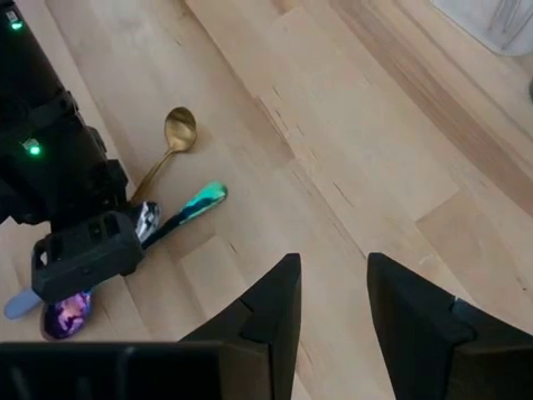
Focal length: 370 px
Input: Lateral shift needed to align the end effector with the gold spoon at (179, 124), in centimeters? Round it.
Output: left: 12 centimeters
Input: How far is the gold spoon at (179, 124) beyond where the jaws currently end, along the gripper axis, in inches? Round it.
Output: 9 inches
